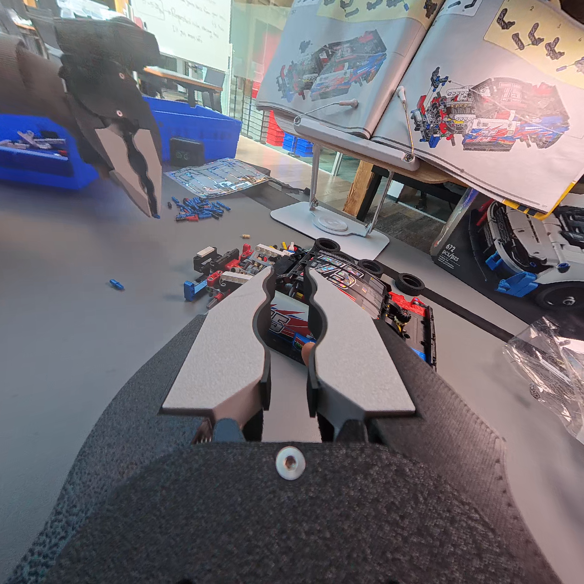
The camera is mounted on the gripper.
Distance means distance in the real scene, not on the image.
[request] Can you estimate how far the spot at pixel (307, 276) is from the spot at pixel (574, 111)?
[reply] 0.428 m.
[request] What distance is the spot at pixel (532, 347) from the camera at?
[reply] 0.306 m.
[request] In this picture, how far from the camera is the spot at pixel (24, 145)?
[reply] 0.476 m.
